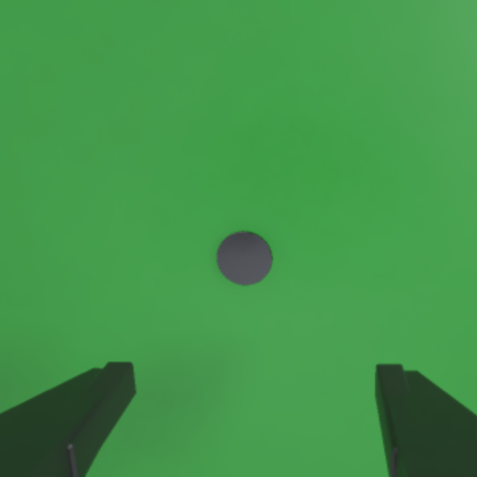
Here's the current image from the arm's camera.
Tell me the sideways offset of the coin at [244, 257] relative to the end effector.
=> 1.2cm to the left.
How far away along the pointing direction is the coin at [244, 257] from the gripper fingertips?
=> 6.6cm.
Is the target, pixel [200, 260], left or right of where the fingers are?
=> Left.
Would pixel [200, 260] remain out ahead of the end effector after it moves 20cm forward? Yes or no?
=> No.
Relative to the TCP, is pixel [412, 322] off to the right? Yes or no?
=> Yes.
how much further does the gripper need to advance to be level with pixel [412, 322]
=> 6.7cm.
